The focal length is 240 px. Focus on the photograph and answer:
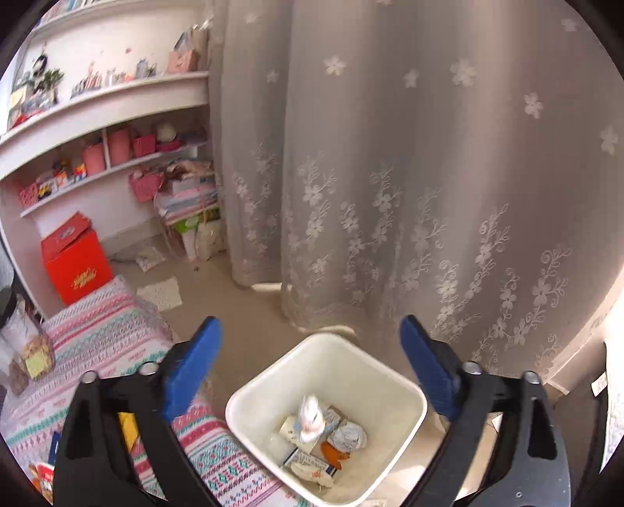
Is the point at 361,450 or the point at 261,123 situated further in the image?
the point at 261,123

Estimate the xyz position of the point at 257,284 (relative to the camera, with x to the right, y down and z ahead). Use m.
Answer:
(-0.196, 0.106, 0.844)

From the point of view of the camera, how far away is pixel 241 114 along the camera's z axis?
1.687ft

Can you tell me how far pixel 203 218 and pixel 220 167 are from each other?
0.797 ft

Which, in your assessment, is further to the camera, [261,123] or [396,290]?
[261,123]

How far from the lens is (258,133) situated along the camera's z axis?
54.1cm

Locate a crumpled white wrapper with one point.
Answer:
(310, 417)

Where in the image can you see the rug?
[97,335]

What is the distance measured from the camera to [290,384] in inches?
14.64

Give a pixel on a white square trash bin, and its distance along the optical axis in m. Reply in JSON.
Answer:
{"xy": [397, 386], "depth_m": 0.304}

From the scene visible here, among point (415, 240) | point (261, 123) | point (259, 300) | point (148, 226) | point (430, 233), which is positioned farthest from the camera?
point (148, 226)

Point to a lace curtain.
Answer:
[390,176]

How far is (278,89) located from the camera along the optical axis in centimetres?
47.3

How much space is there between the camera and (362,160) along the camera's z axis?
411mm

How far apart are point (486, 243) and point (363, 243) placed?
0.268m

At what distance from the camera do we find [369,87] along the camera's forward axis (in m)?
0.328

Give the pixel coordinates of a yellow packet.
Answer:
(126, 429)

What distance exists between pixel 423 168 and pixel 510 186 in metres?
0.136

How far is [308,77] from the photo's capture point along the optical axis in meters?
0.331

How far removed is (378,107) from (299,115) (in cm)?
14.1

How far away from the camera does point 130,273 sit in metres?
0.827

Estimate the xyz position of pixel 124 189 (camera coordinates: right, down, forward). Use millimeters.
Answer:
(-910, -314, 866)
